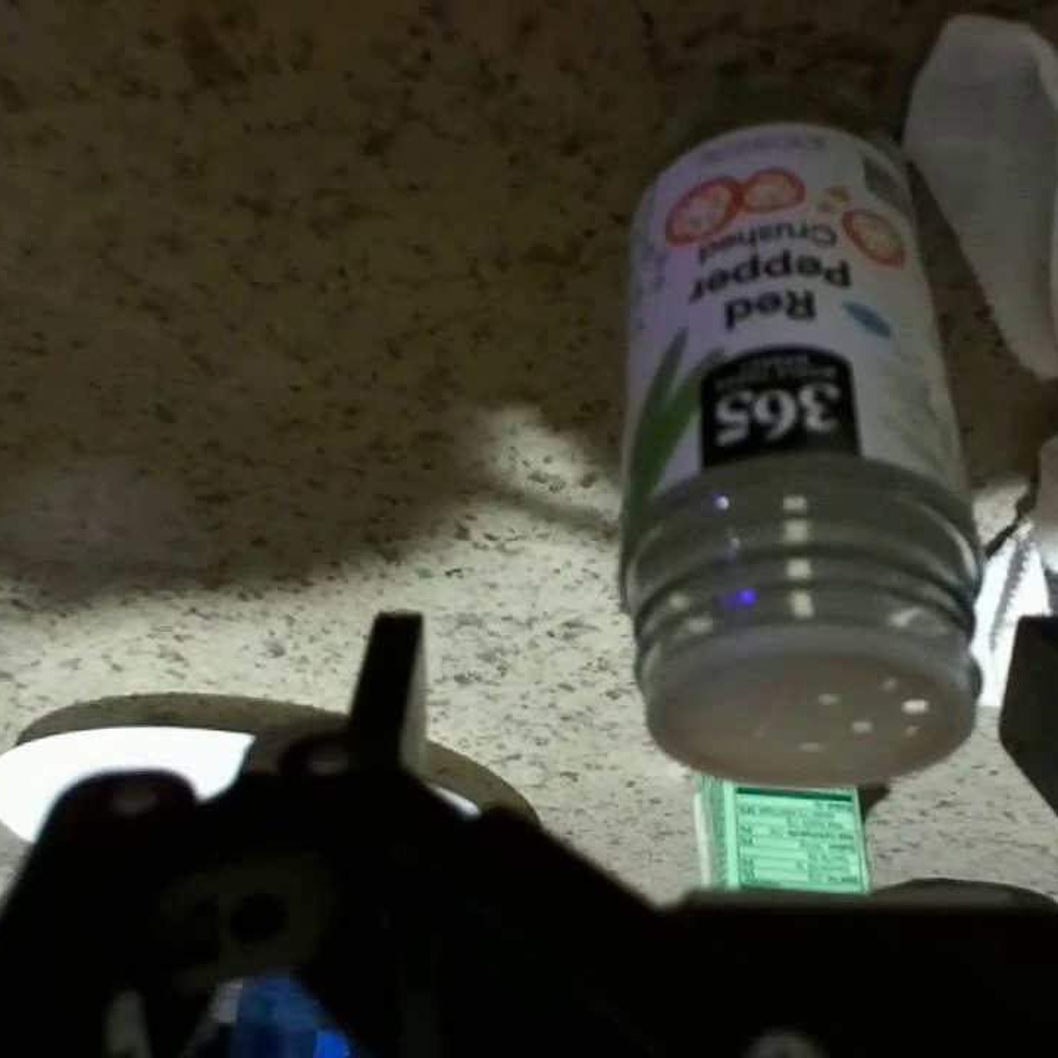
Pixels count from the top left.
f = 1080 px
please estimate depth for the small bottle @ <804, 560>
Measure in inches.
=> About 5.0 in.
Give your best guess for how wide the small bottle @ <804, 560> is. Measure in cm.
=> It measures about 4.3 cm.
